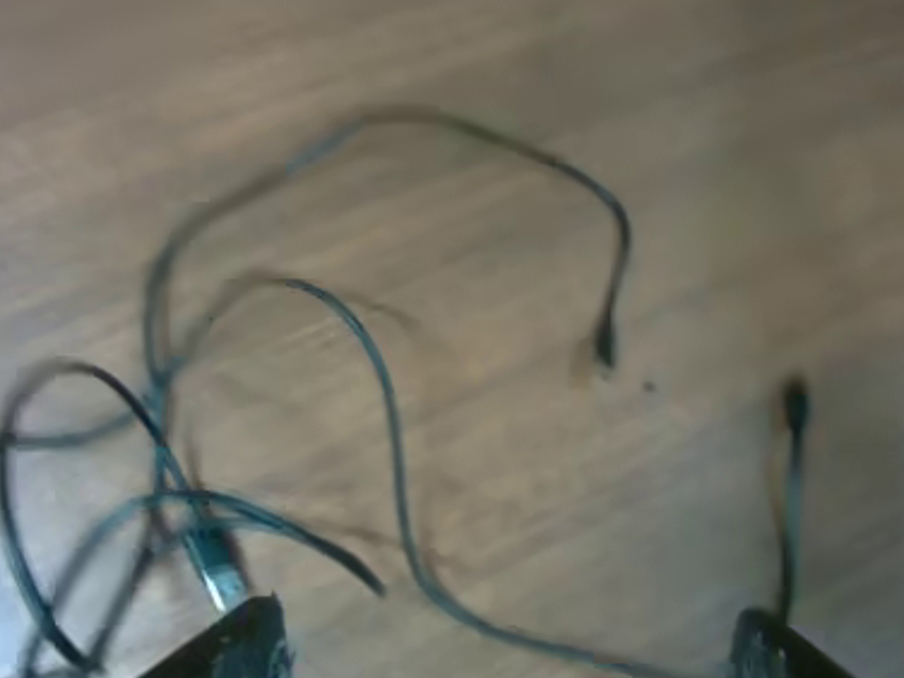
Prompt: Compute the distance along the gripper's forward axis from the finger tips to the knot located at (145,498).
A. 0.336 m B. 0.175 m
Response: B.

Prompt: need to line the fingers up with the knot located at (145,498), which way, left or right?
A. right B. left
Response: B.

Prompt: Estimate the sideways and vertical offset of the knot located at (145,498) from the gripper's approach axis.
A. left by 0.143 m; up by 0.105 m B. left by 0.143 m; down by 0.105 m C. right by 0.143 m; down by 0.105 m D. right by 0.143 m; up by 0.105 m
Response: B.

